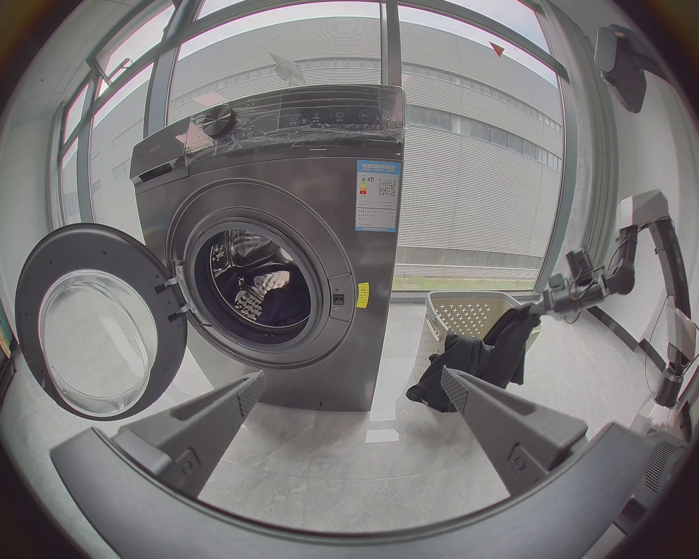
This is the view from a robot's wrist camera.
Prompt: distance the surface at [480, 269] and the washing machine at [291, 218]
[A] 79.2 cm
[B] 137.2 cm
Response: B

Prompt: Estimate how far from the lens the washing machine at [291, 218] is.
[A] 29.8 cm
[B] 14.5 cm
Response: A

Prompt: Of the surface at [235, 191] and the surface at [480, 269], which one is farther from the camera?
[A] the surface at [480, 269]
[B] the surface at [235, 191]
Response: A

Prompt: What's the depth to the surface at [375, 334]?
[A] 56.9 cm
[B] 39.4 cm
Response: B

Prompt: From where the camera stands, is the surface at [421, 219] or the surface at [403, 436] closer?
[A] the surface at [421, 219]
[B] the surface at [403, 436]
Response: B

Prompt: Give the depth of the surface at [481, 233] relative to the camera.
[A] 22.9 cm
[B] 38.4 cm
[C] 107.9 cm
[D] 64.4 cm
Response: C

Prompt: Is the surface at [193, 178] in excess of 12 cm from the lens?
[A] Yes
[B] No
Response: A

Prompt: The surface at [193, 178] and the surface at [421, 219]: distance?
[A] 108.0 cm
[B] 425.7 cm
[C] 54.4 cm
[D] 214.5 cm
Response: A

